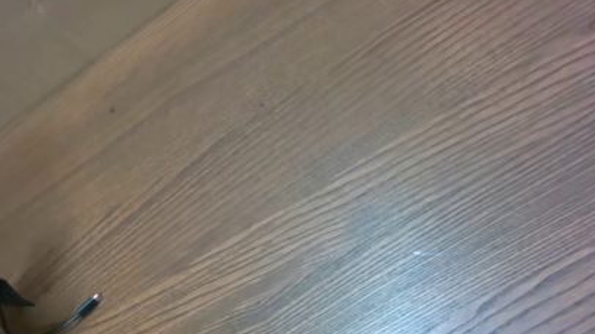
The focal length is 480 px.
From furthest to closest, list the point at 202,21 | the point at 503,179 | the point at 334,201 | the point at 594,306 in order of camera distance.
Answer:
the point at 202,21 → the point at 334,201 → the point at 503,179 → the point at 594,306

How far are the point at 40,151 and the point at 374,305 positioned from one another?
0.51 m

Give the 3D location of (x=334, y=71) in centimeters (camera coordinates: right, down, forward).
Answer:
(3.9, -10.5, 53.8)

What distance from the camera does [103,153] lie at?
60.0cm

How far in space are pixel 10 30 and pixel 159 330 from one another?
1.456ft

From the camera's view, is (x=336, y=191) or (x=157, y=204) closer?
(x=336, y=191)

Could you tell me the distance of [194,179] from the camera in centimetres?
53.7

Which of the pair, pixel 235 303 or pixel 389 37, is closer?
pixel 235 303

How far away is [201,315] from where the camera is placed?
0.47 meters

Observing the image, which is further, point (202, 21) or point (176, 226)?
point (202, 21)

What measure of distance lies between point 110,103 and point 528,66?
49.5 cm

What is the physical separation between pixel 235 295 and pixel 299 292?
2.61 inches

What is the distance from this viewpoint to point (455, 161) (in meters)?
0.46

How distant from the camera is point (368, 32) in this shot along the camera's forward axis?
545 mm

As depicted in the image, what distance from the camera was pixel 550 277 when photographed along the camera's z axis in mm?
394

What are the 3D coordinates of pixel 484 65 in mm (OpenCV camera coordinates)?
(176, -97, 486)

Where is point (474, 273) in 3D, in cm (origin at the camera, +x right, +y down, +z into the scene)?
(14.3, 8.8, 41.1)

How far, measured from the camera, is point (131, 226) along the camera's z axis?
0.54 metres

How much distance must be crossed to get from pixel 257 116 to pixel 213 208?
0.12 meters

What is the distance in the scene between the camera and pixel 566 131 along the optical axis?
17.22 inches

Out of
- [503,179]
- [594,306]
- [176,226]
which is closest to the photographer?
[594,306]

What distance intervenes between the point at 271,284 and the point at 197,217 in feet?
0.39

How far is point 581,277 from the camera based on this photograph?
1.273 feet
